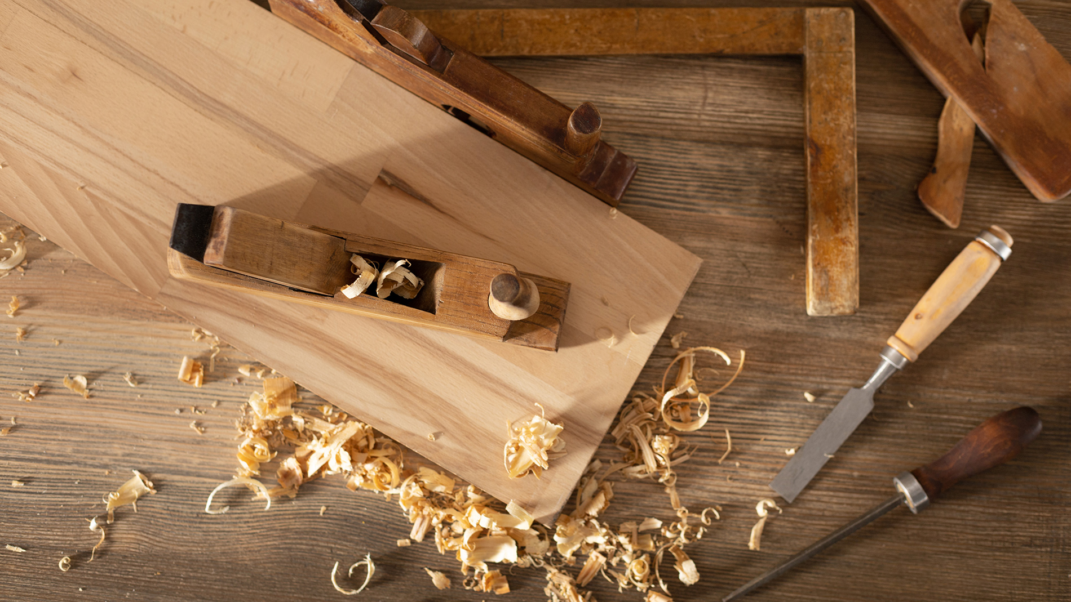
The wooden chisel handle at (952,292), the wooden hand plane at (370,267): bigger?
the wooden hand plane

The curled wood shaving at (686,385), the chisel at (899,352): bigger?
the chisel

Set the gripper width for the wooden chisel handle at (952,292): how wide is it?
about 2.9 centimetres

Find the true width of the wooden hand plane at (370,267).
about 4.5 centimetres

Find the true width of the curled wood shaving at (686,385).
about 4.1 centimetres

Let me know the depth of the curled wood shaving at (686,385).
about 50.4 centimetres

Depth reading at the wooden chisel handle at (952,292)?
about 49.4 centimetres

